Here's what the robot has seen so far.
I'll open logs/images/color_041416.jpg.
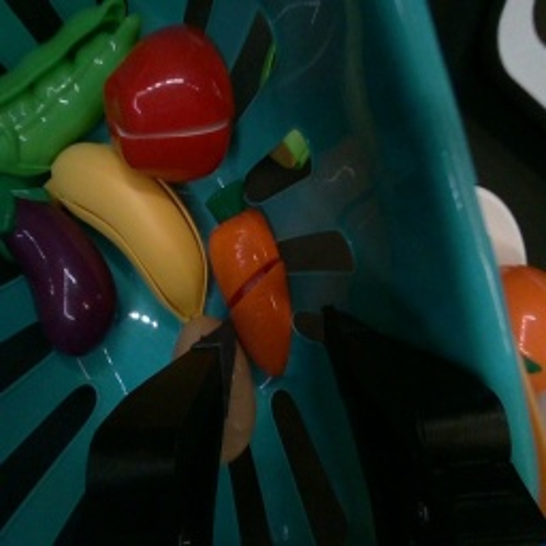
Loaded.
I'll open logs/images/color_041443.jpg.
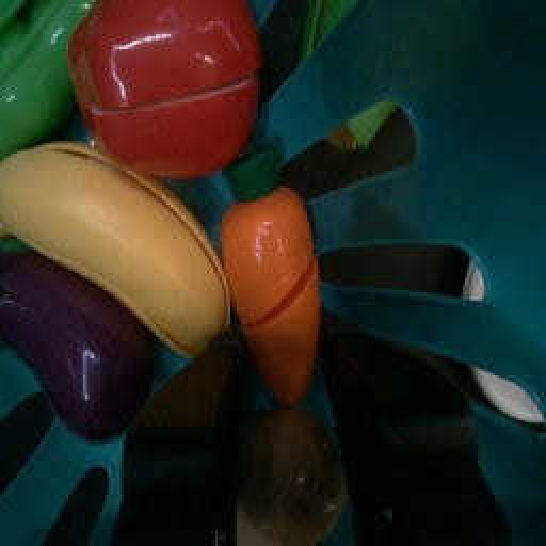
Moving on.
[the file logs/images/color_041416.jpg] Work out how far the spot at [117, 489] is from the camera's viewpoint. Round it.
7 cm
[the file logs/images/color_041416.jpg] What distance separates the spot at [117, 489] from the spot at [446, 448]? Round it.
7 cm
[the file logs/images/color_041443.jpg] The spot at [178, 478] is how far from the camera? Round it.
7 cm
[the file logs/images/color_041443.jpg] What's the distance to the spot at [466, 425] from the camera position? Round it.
7 cm
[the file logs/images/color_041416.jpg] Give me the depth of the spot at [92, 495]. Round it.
7 cm
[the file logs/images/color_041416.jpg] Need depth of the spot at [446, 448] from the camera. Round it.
7 cm
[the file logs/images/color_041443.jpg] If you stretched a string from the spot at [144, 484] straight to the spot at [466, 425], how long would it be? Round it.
7 cm
